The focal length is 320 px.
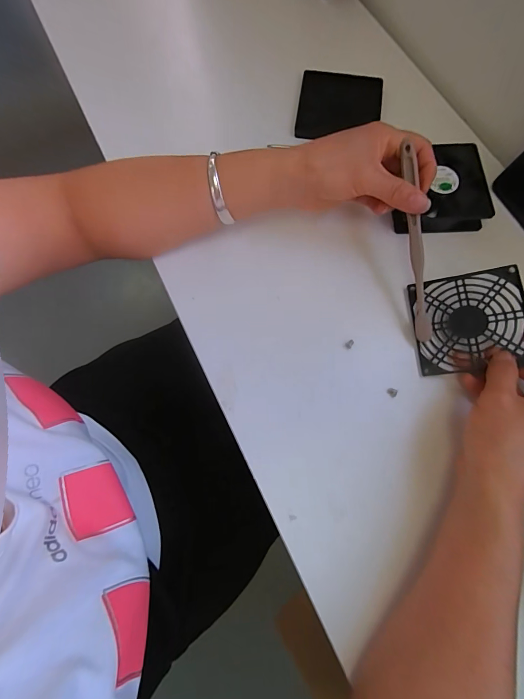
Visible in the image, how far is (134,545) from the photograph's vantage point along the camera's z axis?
265mm

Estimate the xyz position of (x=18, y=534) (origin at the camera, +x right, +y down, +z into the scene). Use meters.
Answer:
(-0.154, 0.117, 0.211)

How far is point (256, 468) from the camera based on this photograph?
283mm

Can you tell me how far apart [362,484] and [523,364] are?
0.559ft

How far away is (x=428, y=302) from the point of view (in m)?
0.310

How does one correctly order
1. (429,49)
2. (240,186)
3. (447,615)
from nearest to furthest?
(447,615) < (240,186) < (429,49)

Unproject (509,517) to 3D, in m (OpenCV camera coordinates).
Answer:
(0.159, 0.108, 0.205)

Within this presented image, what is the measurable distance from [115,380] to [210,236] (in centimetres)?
31.1

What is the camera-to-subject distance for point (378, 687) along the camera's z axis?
0.700ft

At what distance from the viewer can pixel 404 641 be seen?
0.711 ft

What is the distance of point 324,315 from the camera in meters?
0.318

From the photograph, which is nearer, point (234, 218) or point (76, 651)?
point (76, 651)

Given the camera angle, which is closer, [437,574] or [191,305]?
[437,574]

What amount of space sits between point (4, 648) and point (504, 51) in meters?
0.890

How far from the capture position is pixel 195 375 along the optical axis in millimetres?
547

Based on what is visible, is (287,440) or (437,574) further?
(287,440)

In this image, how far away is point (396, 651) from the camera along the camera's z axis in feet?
0.711

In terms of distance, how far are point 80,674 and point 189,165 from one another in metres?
0.364

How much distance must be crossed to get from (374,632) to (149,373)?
1.441 feet

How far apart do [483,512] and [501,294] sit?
186 millimetres

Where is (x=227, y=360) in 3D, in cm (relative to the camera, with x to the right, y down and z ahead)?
(-3.3, 1.0, 31.4)

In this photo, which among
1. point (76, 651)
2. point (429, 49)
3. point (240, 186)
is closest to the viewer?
point (76, 651)

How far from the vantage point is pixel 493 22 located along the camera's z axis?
19.00 inches
